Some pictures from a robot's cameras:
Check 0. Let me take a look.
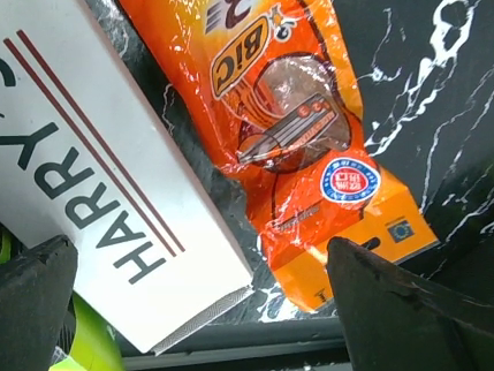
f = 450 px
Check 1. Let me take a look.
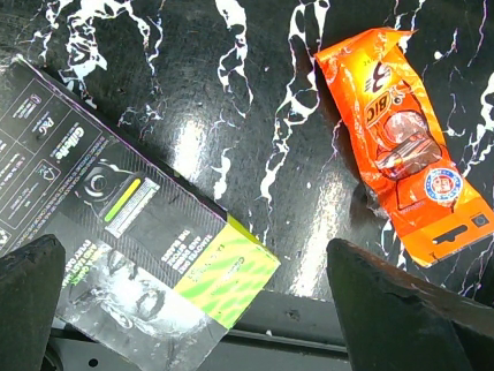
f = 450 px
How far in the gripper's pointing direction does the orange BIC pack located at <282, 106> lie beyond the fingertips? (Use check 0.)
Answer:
Approximately 2.0 inches
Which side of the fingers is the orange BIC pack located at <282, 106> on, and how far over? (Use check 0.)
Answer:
1.2 inches to the right
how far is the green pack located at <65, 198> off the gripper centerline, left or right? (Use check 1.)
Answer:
2.7 inches to the left
